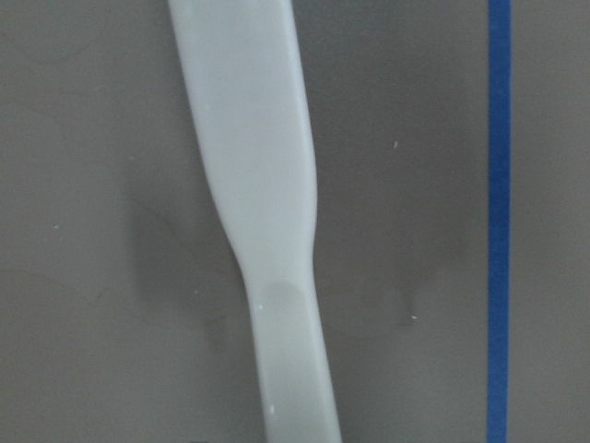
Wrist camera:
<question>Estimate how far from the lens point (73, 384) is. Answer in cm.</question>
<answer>roughly 20.8 cm</answer>
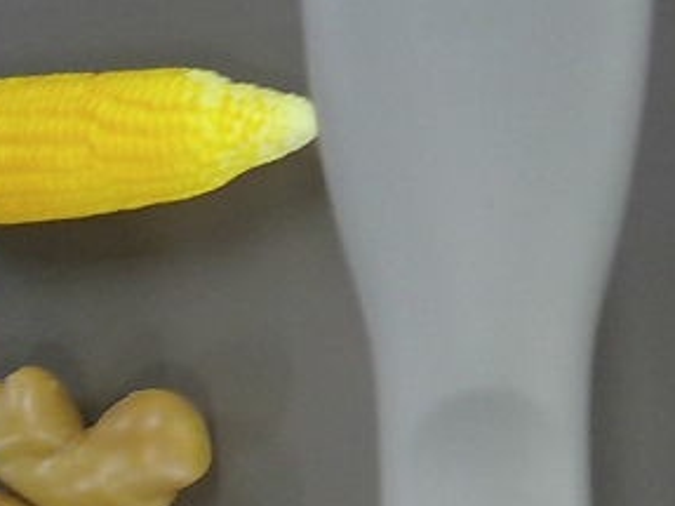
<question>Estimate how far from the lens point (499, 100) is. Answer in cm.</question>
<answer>roughly 12.4 cm</answer>
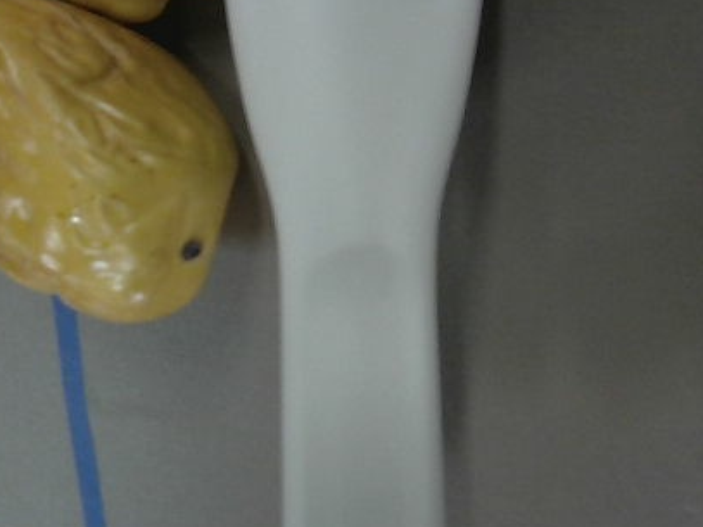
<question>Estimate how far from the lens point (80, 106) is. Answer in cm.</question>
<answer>roughly 16.3 cm</answer>
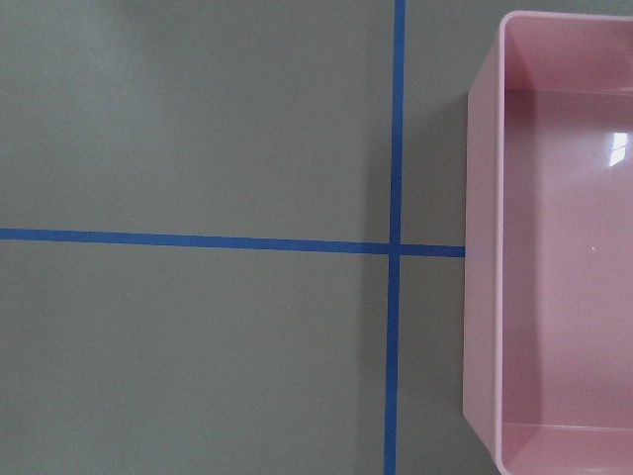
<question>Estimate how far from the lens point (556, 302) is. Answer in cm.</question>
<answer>roughly 41.3 cm</answer>
